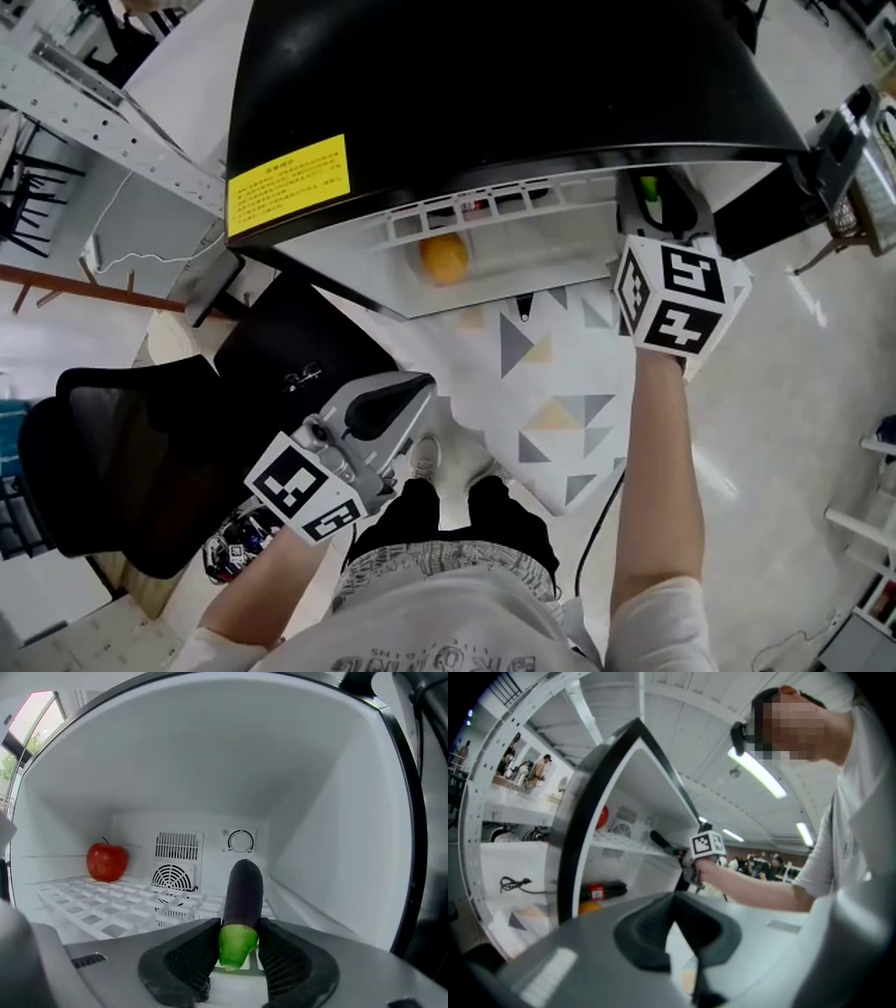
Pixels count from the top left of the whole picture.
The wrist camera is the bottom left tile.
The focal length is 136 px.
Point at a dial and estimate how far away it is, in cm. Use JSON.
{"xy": [241, 841], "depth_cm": 23.9}
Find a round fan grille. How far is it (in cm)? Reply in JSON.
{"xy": [174, 880], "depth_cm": 23.0}
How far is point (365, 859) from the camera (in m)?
0.048
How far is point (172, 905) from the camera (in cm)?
16.8
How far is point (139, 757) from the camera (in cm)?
8.2
